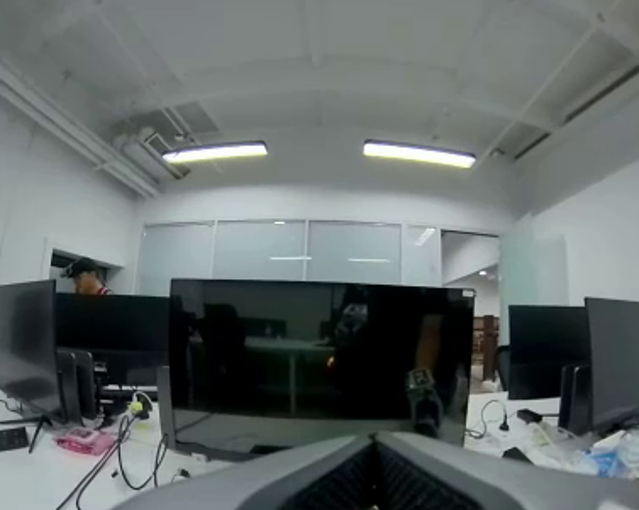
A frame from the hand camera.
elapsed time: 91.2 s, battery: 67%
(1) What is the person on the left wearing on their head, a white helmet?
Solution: No, a dark cap.
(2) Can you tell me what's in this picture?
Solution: It shows a white-walled office with several switched-off monitors on white desks, loose cables, frosted glass panels at the back and two bright ceiling lights.
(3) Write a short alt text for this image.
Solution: Office desks with dark monitors and cables
(4) I wonder if the spot at pixel (x=421, y=171) is further away from the camera than the wide black monitor screen at (x=319, y=365). True or false?
Solution: true
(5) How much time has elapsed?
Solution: 91.2 s
(6) How far is the spot at pixel (x=426, y=100) from me, looking through this camera?
Solution: 264cm
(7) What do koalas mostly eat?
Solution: Koalas mostly eat eucalyptus leaves.
(8) I'd like the distance from the camera to the spot at pixel (x=480, y=117).
Solution: 264cm
(9) How far back from the lens is the spot at pixel (x=388, y=97)?
Solution: 271cm
